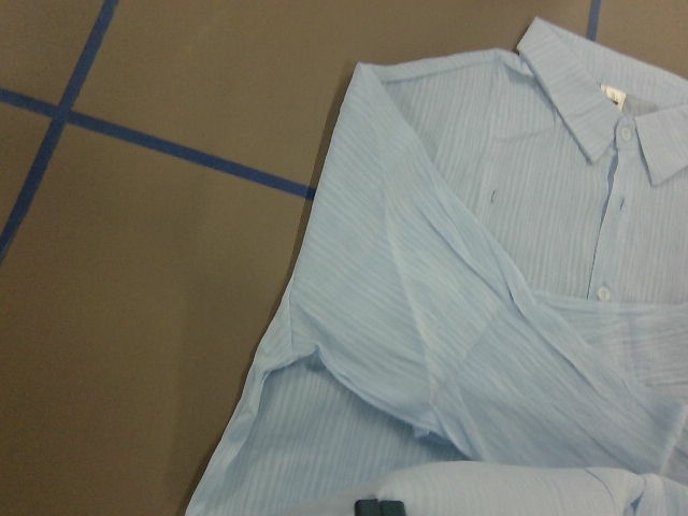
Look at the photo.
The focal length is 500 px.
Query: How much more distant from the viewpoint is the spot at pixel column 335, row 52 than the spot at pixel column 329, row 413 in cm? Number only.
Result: 6.1
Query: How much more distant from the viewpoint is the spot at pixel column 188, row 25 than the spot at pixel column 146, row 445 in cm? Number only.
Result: 6.6
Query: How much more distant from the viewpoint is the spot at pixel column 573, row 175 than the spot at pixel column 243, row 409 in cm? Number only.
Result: 9.3
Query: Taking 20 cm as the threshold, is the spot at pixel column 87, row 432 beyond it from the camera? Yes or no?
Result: Yes.
